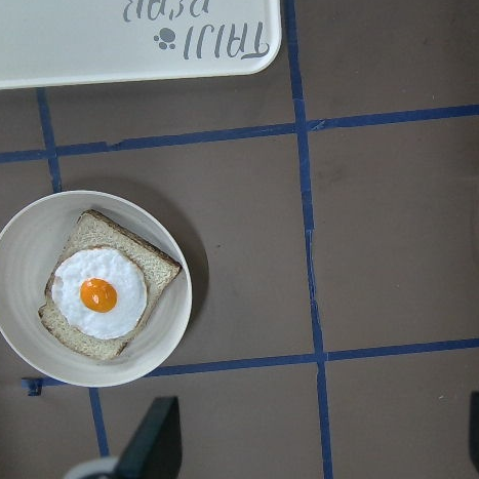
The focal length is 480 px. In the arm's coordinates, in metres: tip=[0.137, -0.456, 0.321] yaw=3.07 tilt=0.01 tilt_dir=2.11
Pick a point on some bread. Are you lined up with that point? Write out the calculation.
Bread: pixel (95, 230)
Where the gripper would land: (297, 252)
Error right in the picture ≈ -0.194 m
Error up in the picture ≈ 0.029 m
Picture right, in the arm's axes = (cos(yaw), sin(yaw)) = (cos(3.07), sin(3.07)) = (-0.997, 0.072)
Picture up, in the arm's axes = (-sin(yaw), cos(yaw)) = (-0.072, -0.997)
Move = error right × picture right + error up × picture up = -0.194 × (-0.997, 0.072) + 0.029 × (-0.072, -0.997) = (0.191, -0.043) m
New position = tip + move = (0.137, -0.456) + (0.191, -0.043) = (0.328, -0.499) m
Length of the move = √(0.191² + (-0.043)²) = 0.196 m
Lined up (within 0.02 m)? 0.196 ≥ 0.02, so no
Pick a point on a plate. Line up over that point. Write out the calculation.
Plate: pixel (28, 248)
Where the gripper would land: (297, 252)
Error right in the picture ≈ -0.267 m
Error up in the picture ≈ 0.011 m
Picture right, in the arm's axes = (cos(yaw), sin(yaw)) = (cos(3.07), sin(3.07)) = (-0.997, 0.072)
Picture up, in the arm's axes = (-sin(yaw), cos(yaw)) = (-0.072, -0.997)
Move = error right × picture right + error up × picture up = -0.267 × (-0.997, 0.072) + 0.011 × (-0.072, -0.997) = (0.265, -0.030) m
New position = tip + move = (0.137, -0.456) + (0.265, -0.030) = (0.402, -0.486) m
Length of the move = √(0.265² + (-0.030)²) = 0.267 m
Lined up before the move (within 0.02 m)? 0.267 ≥ 0.02, so no
